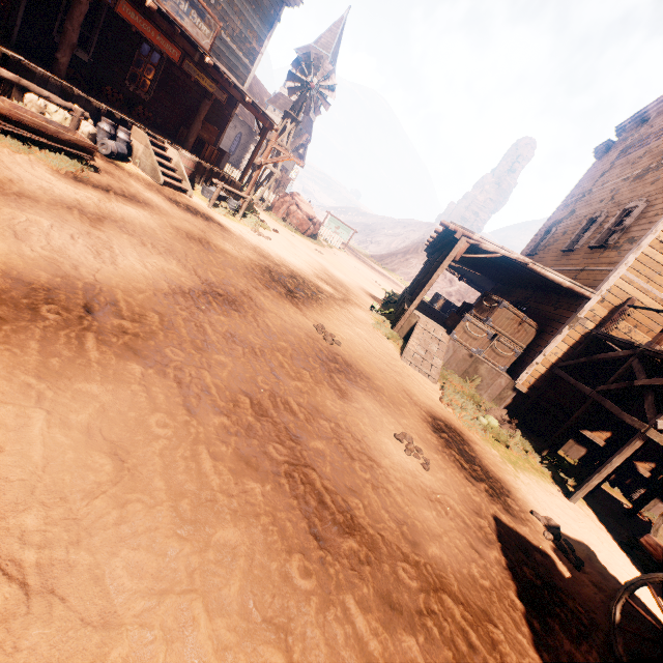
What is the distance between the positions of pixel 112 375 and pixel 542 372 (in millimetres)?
10718

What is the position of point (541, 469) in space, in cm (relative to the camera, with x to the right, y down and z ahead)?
(458, 302, 724)

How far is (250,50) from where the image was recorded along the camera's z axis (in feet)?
42.9

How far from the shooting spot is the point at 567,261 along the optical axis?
1213cm

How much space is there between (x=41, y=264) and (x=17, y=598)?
9.87 ft

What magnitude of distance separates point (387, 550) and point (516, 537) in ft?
7.97

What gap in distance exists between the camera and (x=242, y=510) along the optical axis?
224 cm

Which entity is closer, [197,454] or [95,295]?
[197,454]

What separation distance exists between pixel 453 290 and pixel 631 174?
39736 mm

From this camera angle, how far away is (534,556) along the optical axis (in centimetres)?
393

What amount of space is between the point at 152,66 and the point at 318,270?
8.63m

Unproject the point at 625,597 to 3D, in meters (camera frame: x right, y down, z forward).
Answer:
(2.94, 2.66, 3.32)

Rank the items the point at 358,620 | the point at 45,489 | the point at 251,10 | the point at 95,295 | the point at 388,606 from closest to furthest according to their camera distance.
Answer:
the point at 45,489 < the point at 358,620 < the point at 388,606 < the point at 95,295 < the point at 251,10

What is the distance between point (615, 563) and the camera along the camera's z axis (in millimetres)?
5234

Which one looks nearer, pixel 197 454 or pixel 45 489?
pixel 45 489

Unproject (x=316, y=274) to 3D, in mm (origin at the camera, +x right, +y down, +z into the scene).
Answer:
(-552, -2111, 12172)

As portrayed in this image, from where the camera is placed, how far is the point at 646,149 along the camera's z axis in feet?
39.8

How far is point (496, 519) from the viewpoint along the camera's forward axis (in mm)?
4184

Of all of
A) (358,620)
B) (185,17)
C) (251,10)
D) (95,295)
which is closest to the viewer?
(358,620)

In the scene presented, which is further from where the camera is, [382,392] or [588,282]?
[588,282]

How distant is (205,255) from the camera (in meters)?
6.47

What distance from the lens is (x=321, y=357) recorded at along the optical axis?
542cm

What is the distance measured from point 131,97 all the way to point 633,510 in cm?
1860
